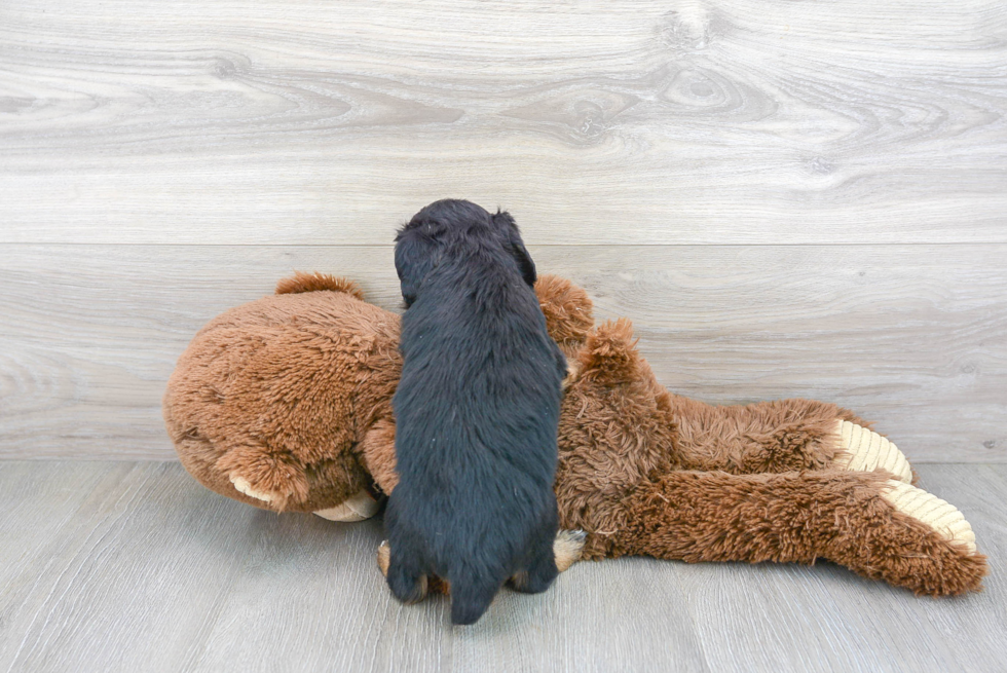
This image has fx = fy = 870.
The object referred to as the brown teddy bear at pixel column 614, row 446 is roughly 60.0 centimetres long.
Measured across, the brown teddy bear at pixel column 614, row 446 comes to 20.3 centimetres.
